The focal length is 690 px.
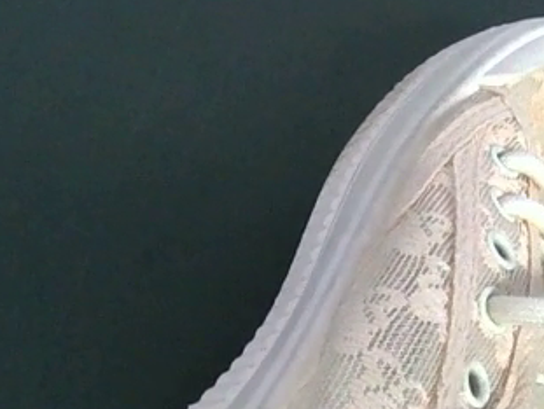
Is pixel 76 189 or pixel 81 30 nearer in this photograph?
pixel 76 189

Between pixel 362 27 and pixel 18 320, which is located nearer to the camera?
pixel 18 320

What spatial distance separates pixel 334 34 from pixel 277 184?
6.6 cm

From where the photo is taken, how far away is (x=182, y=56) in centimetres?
24.7

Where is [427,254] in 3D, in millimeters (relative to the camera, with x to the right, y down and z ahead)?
(29, 9, 126)

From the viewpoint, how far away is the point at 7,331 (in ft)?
0.654

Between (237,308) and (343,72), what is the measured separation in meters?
0.097

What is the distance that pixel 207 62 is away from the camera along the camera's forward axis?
24.7 cm

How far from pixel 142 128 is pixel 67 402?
0.092m

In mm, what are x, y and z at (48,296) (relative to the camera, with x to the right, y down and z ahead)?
(-67, 28, 205)

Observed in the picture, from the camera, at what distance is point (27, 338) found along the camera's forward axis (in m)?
0.199

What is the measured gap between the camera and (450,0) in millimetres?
275

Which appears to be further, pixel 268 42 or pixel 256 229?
pixel 268 42

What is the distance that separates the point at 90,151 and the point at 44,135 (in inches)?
0.61

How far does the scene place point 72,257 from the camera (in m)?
0.211

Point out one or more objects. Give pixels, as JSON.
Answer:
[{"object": "sneaker", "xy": [427, 313]}]

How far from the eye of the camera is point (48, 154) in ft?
0.736

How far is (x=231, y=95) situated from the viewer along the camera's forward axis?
0.797 feet
